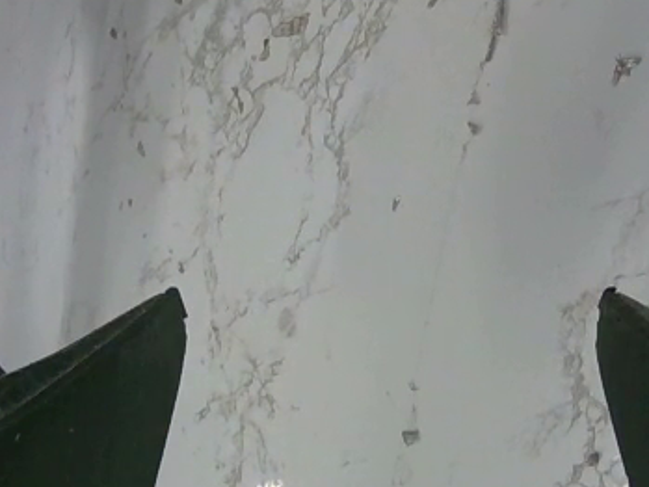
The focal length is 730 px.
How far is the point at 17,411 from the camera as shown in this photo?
0.307 ft

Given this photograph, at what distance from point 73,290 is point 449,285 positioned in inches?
13.05

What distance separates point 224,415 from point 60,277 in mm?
215

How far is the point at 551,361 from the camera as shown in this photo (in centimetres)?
23.1

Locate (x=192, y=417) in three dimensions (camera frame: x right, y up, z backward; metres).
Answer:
(-0.069, -0.092, -0.398)

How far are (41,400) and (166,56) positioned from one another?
0.348 m

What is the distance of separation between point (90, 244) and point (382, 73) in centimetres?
27.9

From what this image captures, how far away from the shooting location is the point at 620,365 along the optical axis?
0.422 feet

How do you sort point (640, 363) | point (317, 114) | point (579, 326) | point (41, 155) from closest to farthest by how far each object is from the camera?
point (640, 363)
point (579, 326)
point (317, 114)
point (41, 155)

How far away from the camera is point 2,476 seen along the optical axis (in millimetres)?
86

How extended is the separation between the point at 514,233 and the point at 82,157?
348 mm

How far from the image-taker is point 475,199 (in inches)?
9.97

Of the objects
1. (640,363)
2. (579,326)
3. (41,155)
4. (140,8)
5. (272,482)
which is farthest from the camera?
(41,155)

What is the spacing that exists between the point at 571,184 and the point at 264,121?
16.7 centimetres

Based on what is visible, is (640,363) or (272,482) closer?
(640,363)

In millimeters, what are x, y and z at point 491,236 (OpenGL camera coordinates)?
(58, 2, -248)

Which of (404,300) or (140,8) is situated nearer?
(404,300)

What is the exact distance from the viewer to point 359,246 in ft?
0.979

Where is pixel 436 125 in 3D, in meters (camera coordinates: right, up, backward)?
(0.042, 0.044, -0.266)

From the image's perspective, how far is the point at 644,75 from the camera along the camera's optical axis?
205mm

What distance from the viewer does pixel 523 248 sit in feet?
0.783

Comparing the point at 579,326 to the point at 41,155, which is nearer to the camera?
the point at 579,326

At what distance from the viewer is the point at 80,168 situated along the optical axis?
0.504 meters
